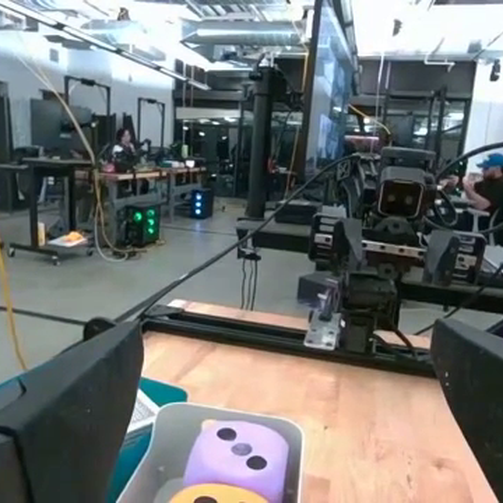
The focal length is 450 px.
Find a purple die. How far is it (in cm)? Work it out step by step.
Location: (241, 452)
Edge pixels: (192, 449), (287, 467)
Span in pixels = √((287 − 192)² + (467 − 449)²) = 97 px
Physical span ≈ 7.8 cm
Distance from the camera = focal length × physical span ÷ span in pixels = 450 × 7.8 ÷ 97 = 36.2 cm
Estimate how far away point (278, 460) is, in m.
0.36
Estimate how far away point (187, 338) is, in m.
0.79
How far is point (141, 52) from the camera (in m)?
5.68
